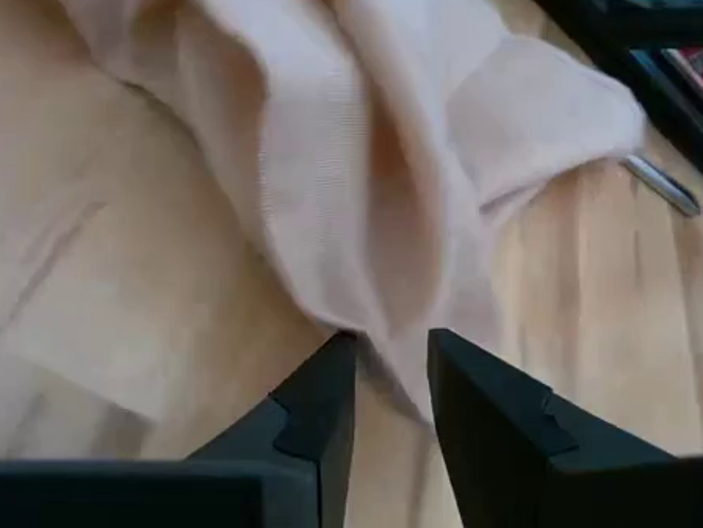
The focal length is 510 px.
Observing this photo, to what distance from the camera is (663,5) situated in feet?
1.05

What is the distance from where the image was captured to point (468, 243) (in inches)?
5.81

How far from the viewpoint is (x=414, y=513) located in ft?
0.42

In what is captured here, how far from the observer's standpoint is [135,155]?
12.1 cm

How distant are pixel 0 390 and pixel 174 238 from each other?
46mm

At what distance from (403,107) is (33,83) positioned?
0.285 ft

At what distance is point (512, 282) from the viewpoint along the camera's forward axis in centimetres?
18.9

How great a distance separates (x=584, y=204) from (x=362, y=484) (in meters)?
0.19

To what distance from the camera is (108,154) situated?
0.384ft

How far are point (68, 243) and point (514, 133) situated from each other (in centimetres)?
16.9

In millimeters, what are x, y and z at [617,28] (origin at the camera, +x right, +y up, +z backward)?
(173, 153, -328)

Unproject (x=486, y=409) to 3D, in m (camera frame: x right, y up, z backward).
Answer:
(0.019, -0.020, -0.070)

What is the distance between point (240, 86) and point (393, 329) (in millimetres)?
72

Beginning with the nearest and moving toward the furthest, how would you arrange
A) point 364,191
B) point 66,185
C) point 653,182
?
point 66,185 → point 364,191 → point 653,182

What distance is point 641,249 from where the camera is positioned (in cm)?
26.9

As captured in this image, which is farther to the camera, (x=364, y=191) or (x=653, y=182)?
(x=653, y=182)

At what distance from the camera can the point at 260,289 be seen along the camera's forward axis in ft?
0.42

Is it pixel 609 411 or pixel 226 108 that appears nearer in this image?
pixel 226 108

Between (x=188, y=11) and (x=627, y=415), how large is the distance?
0.21 m

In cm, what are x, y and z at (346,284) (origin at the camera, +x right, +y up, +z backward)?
(-0.1, -0.5, -12.8)

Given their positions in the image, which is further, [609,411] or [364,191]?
[609,411]

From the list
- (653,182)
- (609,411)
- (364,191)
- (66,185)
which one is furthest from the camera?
(653,182)

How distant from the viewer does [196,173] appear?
12.9 cm
